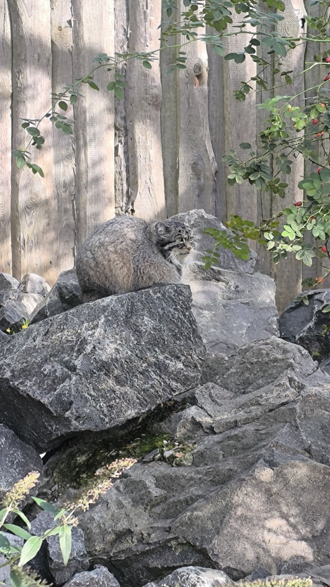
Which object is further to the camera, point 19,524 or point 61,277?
point 61,277

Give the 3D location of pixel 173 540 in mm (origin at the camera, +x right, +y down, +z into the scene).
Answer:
(34, 997, 3233)

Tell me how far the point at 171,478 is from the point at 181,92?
393 centimetres

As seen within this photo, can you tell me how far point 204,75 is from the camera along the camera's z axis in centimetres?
656

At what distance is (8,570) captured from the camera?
2904mm

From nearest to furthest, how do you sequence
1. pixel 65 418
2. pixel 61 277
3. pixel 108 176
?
pixel 65 418, pixel 61 277, pixel 108 176

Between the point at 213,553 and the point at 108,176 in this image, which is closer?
the point at 213,553

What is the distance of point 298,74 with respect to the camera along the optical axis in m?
2.62

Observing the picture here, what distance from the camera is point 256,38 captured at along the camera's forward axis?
3288mm

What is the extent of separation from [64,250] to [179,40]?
2.03 metres

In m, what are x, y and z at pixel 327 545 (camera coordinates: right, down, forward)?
(0.63, 0.98, 3.09)

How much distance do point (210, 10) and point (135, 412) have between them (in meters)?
1.85

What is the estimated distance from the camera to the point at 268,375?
4221mm

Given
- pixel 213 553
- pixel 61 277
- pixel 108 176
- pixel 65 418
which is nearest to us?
pixel 213 553

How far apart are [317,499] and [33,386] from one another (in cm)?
141

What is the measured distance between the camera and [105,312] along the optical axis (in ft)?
13.0

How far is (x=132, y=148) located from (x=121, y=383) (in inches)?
130

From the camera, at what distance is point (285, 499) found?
319 cm

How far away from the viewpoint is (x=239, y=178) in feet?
10.3

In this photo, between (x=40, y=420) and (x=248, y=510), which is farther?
(x=40, y=420)

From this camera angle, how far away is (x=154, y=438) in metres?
4.01

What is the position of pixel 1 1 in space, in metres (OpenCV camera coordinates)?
(-1.38, -2.45, 6.53)

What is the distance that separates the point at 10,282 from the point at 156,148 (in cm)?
165
